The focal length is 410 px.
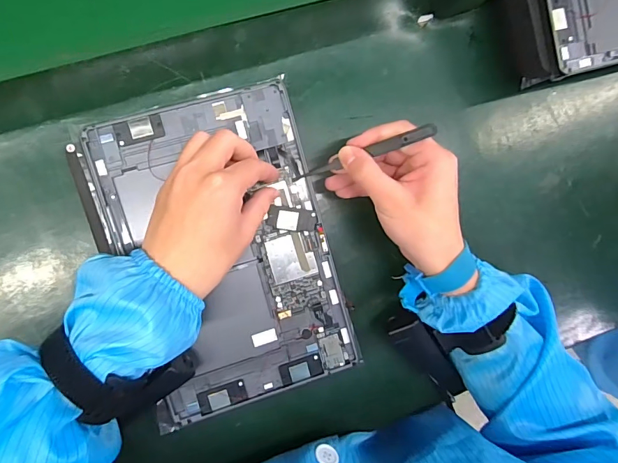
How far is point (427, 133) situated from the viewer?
311mm

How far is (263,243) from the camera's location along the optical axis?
1.142 feet

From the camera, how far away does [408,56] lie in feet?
1.253

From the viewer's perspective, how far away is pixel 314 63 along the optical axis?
36.6 centimetres

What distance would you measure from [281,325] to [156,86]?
0.742ft

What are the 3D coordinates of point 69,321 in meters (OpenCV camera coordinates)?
(-0.151, 0.057, 0.254)

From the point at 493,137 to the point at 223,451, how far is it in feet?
1.327

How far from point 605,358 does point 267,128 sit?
76.5cm

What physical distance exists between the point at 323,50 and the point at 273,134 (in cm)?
9.3

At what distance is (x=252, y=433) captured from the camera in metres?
0.416

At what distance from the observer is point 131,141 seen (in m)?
0.322

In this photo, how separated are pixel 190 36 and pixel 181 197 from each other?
16.0 centimetres

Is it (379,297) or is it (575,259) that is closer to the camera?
(379,297)

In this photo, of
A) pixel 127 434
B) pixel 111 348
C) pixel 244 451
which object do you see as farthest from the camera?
pixel 244 451

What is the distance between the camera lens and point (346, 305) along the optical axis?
1.208ft

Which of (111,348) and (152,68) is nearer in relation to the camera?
(111,348)

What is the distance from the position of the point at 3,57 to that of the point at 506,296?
43.9cm

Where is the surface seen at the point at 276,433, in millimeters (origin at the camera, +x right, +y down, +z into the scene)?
(-33, 206, 420)

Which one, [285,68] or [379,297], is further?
[379,297]

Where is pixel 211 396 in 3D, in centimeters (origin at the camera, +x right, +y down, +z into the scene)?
(-8.2, 13.9, 34.6)

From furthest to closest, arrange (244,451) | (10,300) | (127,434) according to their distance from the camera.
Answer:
(244,451) > (127,434) > (10,300)

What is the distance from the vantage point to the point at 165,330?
24.9cm

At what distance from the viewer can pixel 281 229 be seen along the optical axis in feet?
1.142
